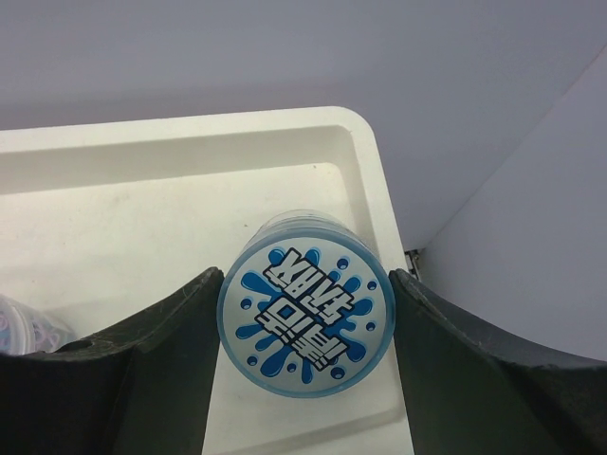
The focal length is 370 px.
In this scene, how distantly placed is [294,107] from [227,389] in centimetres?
17.0

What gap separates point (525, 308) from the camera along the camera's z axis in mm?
343

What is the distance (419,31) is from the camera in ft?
0.67

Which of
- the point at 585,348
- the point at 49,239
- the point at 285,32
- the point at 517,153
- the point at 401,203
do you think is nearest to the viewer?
the point at 285,32

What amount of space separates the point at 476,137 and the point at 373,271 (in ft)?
0.78

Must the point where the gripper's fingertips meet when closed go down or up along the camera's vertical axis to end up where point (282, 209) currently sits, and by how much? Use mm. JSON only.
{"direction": "up", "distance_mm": 33}

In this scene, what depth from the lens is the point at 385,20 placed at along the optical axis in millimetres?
194

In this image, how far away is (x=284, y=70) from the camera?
210 mm

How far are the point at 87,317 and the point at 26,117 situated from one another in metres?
0.12

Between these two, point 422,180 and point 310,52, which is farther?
point 422,180

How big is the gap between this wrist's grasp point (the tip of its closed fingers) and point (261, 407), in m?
0.09

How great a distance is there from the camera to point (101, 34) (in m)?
0.17

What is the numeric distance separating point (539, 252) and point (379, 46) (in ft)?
0.75

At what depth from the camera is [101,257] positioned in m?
0.21

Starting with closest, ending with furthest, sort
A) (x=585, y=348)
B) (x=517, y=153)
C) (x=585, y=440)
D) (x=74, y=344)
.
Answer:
(x=585, y=440)
(x=74, y=344)
(x=585, y=348)
(x=517, y=153)

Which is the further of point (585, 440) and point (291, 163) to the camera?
point (291, 163)

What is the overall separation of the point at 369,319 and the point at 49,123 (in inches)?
8.28

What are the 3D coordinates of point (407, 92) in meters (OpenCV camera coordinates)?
(0.063, -0.092, 0.244)

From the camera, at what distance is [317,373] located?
126 mm

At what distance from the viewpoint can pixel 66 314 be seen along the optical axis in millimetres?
199

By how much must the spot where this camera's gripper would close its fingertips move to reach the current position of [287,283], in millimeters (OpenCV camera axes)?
(-6, -2, -30)

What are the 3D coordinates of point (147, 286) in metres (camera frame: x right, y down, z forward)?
(-0.092, 0.030, 0.209)

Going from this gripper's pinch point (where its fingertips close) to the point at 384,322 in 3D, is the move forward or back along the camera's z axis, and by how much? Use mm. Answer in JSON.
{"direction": "back", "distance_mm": 25}

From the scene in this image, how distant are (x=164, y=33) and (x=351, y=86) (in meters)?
0.11

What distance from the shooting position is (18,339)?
0.15m

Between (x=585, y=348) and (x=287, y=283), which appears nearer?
(x=287, y=283)

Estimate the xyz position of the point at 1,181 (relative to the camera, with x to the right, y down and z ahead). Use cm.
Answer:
(-17.9, -3.0, 21.2)
